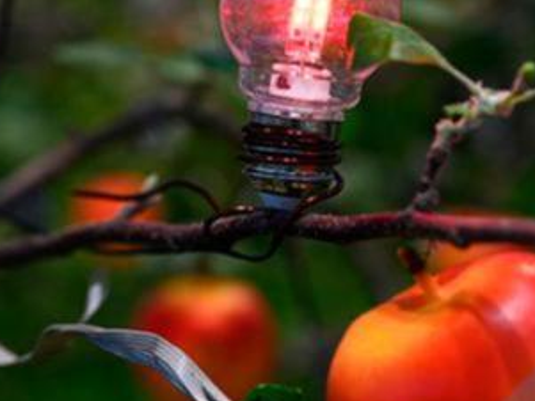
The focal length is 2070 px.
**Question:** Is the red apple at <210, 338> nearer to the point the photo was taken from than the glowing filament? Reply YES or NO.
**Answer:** NO.

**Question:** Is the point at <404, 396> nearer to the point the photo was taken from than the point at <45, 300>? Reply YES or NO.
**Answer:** YES.

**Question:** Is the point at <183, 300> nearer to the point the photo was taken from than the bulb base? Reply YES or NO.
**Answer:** NO.

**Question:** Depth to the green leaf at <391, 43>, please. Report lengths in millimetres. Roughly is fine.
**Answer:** 490mm.

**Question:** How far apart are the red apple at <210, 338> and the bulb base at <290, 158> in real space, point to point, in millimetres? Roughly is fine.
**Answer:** 492mm.

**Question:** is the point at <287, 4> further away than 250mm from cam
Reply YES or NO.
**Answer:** YES.

